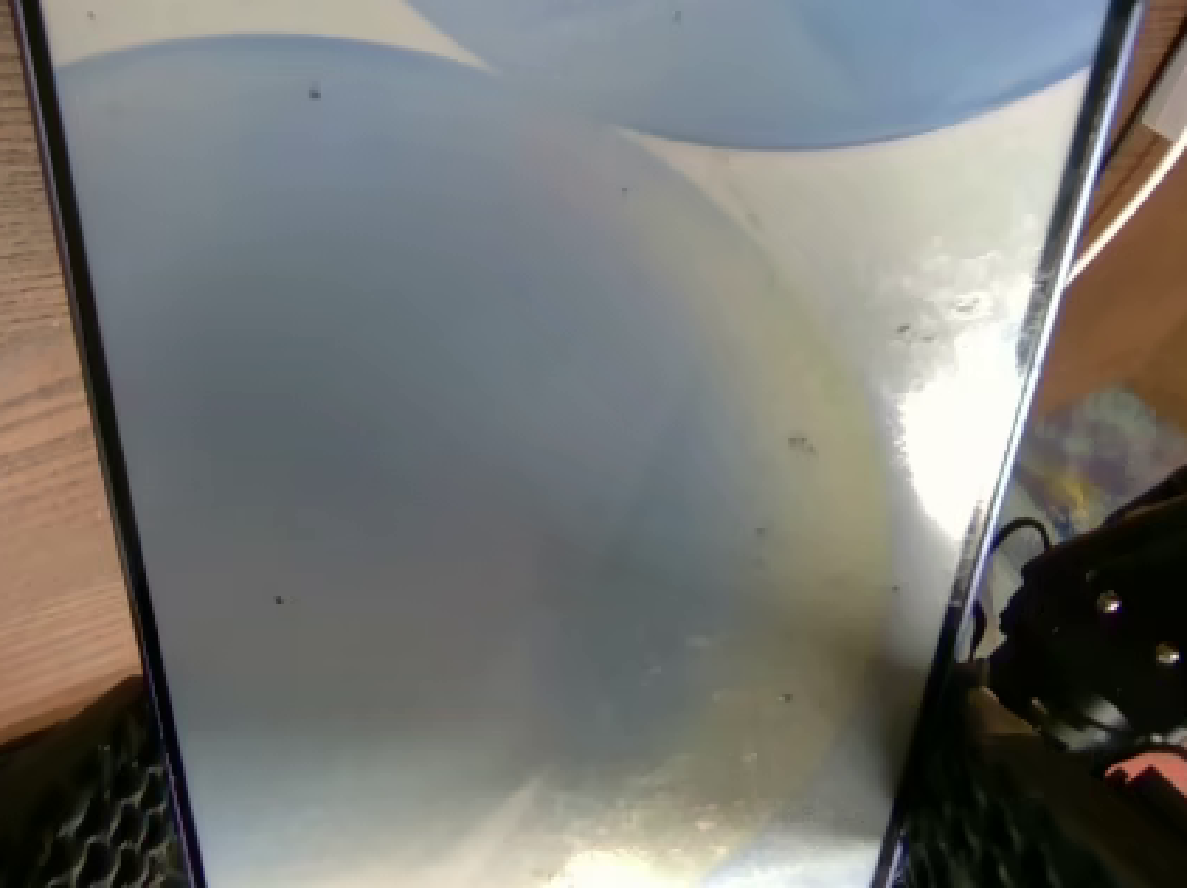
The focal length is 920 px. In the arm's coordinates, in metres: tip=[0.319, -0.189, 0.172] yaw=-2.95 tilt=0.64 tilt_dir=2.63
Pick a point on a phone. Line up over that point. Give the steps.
Phone: at (569, 192)
Spot straight below the gripper: (495, 729)
Error right in the image ~ 0.014 m
Error up in the image ~ 0.053 m
Image right, in the arm's axes = (cos(yaw), sin(yaw)) = (cos(-2.95), sin(-2.95)) = (-0.982, -0.190)
Image up, in the arm's axes = (-sin(yaw), cos(yaw)) = (0.190, -0.982)
Move = error right * image right + error up * image up = 0.014 * (-0.982, -0.190) + 0.053 * (0.190, -0.982) = (-0.004, -0.055) m
Target = tip + move = (0.319, -0.189) + (-0.004, -0.055) = (0.315, -0.244) m
Distance to move = sqrt((-0.004)**2 + (-0.055)**2) = 0.055 m
Lined up already (within 0.02 m)? 0.055 >= 0.02, so no
